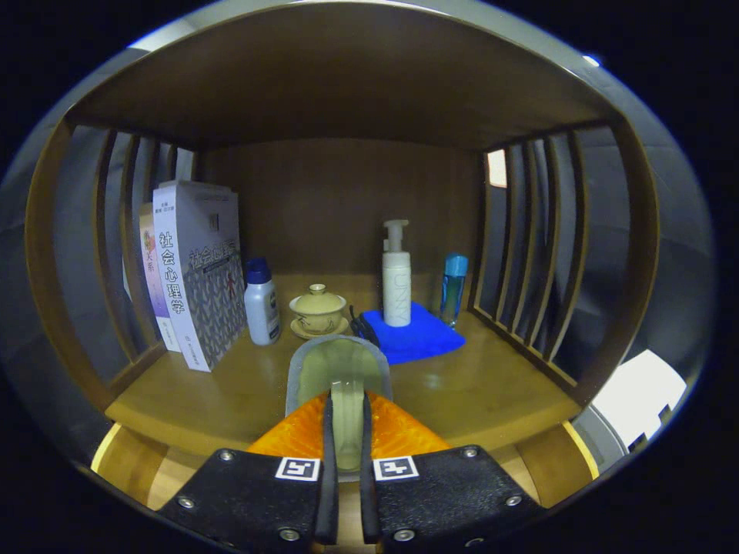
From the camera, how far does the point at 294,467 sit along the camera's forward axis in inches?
2.14

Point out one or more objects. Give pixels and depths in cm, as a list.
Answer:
- wooden countertop (486,395): 23.3 cm
- white pump bottle (396,277): 37.0 cm
- blue cloth (421,338): 33.2 cm
- slim blue bottle (453,288): 37.7 cm
- saucer (299,330): 34.5 cm
- blue cap (258,271): 30.1 cm

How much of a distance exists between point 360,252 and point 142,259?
34.8cm

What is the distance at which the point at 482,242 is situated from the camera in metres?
0.439

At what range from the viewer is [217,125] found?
0.798ft

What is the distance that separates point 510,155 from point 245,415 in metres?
0.533

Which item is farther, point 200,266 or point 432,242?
point 432,242

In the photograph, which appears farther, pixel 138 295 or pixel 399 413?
pixel 138 295

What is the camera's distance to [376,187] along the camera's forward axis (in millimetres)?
411

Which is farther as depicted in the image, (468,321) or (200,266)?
(468,321)

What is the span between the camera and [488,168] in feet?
1.274

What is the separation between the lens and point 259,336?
311 millimetres

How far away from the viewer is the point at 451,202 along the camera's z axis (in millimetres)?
434

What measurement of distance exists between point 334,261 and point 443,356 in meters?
0.254

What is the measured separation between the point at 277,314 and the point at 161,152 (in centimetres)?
34.5

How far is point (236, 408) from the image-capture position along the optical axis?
0.194 metres

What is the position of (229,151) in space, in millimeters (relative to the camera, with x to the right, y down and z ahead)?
(-246, -270, 353)

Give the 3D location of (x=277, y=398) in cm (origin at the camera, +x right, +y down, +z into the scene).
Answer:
(-9.3, 14.5, 22.1)
